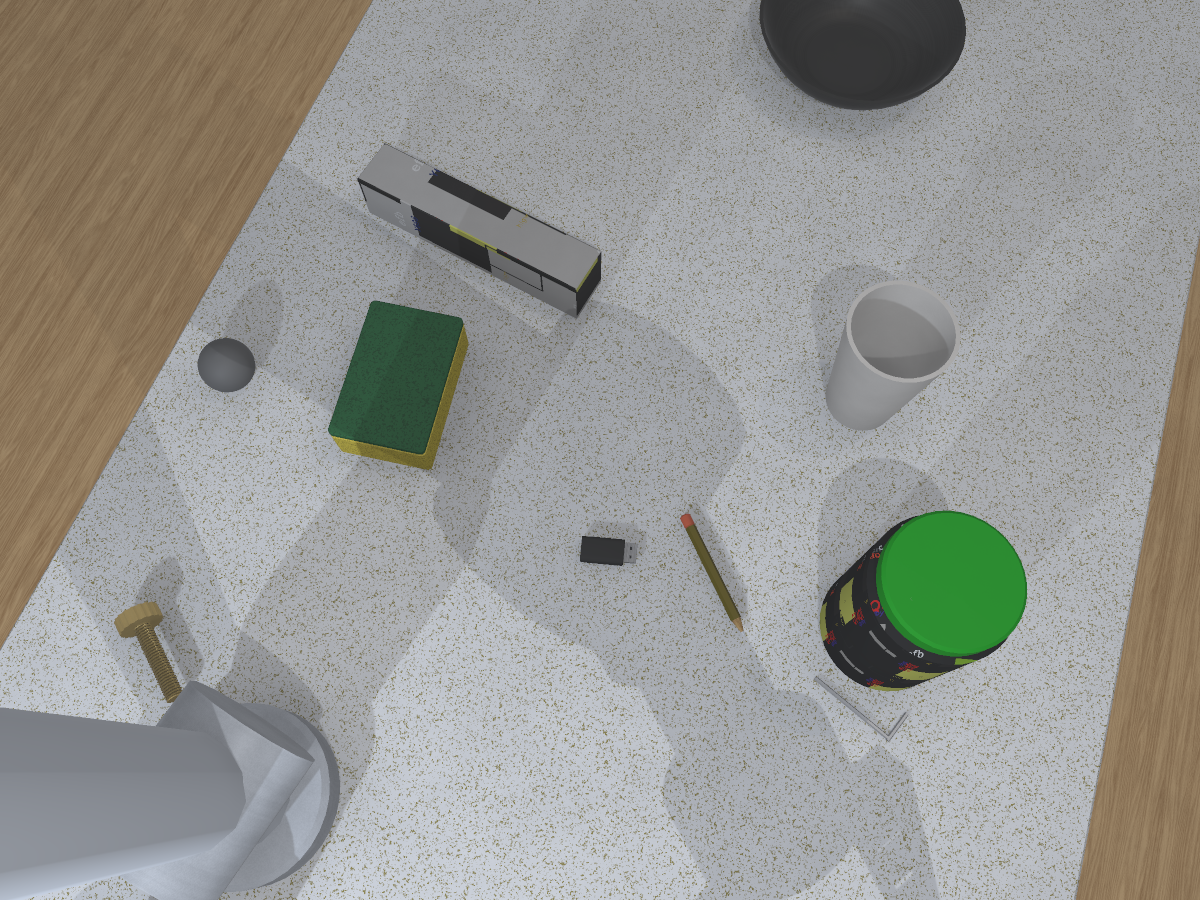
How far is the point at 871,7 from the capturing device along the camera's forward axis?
2.826 ft

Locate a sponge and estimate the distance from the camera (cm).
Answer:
[400,385], 70.6 cm

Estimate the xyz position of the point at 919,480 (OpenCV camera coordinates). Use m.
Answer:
(0.233, 0.022, 0.726)

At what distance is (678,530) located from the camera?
0.712 meters

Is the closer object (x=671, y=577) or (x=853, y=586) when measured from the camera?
(x=853, y=586)

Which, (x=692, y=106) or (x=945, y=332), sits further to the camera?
(x=692, y=106)

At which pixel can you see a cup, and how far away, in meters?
(895, 346), 0.713 meters

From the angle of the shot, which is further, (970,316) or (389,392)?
(970,316)

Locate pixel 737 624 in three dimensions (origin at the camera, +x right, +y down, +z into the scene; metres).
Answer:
(0.094, 0.120, 0.683)

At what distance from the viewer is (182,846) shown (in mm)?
463

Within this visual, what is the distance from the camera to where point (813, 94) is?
795 mm

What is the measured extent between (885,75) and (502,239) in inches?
14.55

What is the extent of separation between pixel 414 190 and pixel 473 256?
6.5 cm

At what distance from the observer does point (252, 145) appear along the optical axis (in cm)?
187.2

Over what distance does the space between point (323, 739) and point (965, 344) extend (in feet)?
1.790

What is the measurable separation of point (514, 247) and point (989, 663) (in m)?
0.446

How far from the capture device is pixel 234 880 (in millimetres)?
599

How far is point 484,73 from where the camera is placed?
2.787 ft

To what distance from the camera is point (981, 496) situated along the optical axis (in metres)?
0.722
